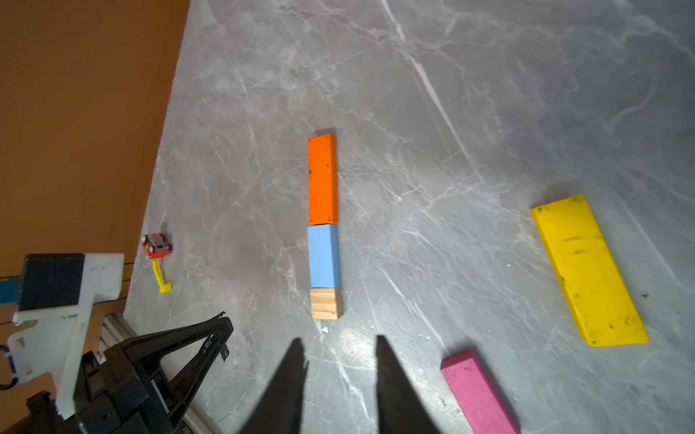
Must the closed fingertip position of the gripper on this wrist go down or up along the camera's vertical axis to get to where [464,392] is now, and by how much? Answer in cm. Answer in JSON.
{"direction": "down", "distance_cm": 8.1}

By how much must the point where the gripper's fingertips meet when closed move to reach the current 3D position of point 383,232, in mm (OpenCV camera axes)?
(42, -32, 144)

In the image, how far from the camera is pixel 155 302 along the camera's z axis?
1.338 feet

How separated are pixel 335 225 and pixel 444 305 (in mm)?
123

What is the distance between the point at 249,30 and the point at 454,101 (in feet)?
0.971

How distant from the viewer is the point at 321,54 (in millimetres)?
282

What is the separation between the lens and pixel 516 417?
18.6 centimetres

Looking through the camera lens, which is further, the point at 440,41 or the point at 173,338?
the point at 440,41

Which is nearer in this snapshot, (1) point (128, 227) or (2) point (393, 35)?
(2) point (393, 35)

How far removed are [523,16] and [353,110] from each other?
0.156m

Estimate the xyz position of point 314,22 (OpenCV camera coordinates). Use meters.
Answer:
(-0.031, -0.211, 0.290)

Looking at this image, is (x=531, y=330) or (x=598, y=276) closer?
(x=598, y=276)

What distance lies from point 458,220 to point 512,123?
83 mm

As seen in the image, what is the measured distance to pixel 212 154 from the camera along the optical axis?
360mm

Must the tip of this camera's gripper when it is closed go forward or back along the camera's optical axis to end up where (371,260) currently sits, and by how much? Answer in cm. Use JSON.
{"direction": "forward", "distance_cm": 14.8}

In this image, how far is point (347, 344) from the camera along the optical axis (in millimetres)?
251

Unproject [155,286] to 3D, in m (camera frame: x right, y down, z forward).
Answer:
(-0.312, 0.118, 0.410)

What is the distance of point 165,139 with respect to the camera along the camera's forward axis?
1.371 ft

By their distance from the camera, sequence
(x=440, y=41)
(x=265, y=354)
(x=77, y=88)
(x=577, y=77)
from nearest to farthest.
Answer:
(x=577, y=77), (x=440, y=41), (x=265, y=354), (x=77, y=88)

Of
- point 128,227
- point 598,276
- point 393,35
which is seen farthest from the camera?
point 128,227

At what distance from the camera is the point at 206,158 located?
36.7 cm

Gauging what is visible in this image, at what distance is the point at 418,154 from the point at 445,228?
0.068 meters

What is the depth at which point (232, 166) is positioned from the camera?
34.1 centimetres

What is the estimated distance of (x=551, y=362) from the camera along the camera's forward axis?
7.03 inches

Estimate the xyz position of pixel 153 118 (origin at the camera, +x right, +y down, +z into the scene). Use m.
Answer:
(-0.355, -0.166, 0.462)

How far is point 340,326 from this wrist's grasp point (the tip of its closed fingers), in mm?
172

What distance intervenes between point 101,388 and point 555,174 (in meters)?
0.335
